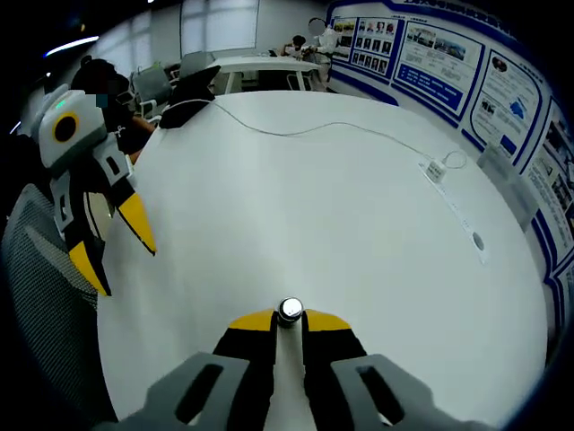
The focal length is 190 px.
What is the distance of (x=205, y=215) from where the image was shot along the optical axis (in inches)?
8.15

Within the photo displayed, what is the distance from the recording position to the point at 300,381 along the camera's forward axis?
0.116 m

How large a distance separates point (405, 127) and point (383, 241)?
529 millimetres

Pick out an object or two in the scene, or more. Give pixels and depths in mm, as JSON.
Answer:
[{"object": "upright metal pin", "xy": [289, 310], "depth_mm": 106}]

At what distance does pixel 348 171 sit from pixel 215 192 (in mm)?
200

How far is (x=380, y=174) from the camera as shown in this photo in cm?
29.0

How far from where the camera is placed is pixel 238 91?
1951 millimetres

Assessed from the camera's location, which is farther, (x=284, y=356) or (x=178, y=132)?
(x=178, y=132)

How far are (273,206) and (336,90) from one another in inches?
161.08

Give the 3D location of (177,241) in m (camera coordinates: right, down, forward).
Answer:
(-0.125, 0.021, 0.182)

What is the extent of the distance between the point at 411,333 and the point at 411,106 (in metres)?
2.649

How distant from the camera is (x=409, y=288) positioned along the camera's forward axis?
17.3cm

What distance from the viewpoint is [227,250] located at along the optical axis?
0.602 ft

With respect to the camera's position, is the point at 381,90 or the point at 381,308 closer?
the point at 381,308

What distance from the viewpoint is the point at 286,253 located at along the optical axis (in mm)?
189

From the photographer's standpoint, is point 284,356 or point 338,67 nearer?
point 284,356

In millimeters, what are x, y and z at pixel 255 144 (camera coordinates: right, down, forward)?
(-62, -136, 307)

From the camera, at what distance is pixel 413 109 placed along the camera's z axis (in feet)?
5.552
